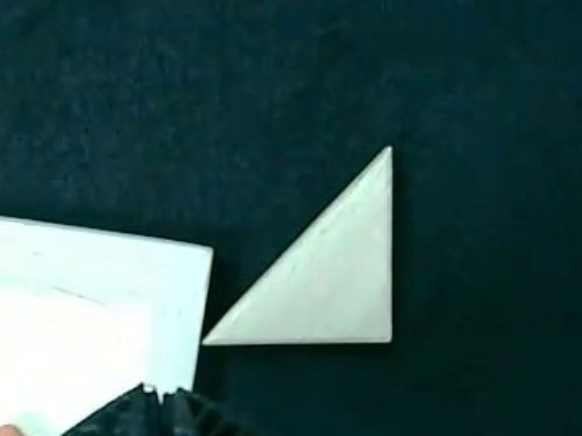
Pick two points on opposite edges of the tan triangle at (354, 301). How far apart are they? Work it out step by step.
True span ≈ 2.6 cm
Edges: (294, 243), (391, 337)
Span in pixels = √((391 − 294)² + (337 − 243)²) = 135 px
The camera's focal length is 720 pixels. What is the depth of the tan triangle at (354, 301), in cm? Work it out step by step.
Distance = focal length × true span / span in pixels = 720 × 2.6 / 135 = 13.9 cm
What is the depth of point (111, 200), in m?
0.137
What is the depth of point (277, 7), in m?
0.133
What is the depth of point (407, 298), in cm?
14.0
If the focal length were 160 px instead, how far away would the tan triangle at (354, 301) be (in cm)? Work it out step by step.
Distance = focal length × true span / span in pixels = 160 × 2.6 / 135 = 3.1 cm
